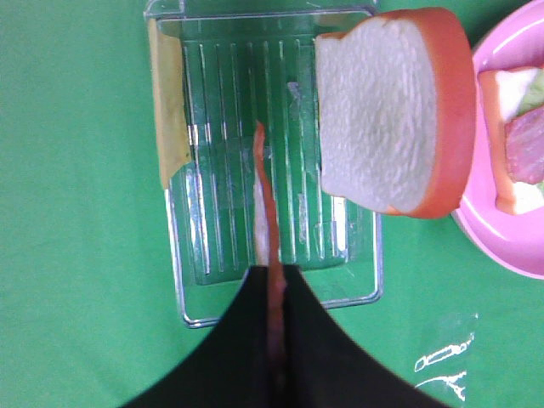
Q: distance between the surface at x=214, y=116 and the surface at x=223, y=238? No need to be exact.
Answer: 88 mm
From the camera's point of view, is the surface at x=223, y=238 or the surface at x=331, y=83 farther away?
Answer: The surface at x=223, y=238
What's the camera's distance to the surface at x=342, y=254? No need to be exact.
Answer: 325 mm
